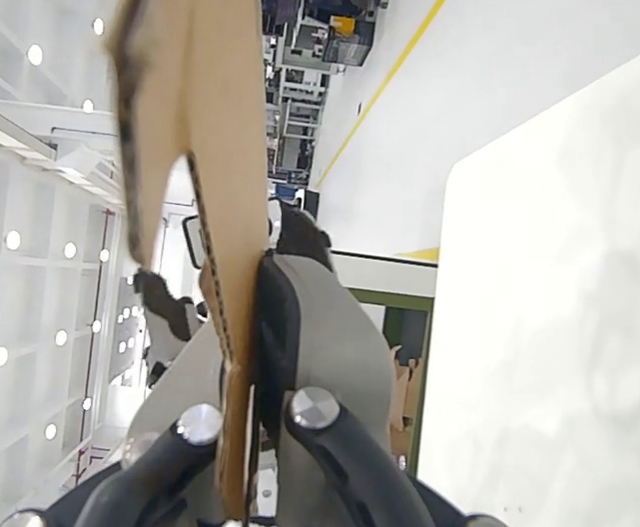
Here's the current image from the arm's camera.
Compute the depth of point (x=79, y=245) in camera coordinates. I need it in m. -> 6.678 meters
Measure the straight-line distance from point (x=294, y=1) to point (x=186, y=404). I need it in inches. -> 160.8 inches
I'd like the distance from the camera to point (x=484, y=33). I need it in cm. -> 194.0 centimeters
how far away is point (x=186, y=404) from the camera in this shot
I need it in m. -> 0.089 meters
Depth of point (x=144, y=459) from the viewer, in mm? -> 74 millimeters
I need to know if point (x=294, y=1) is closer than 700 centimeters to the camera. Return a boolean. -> True
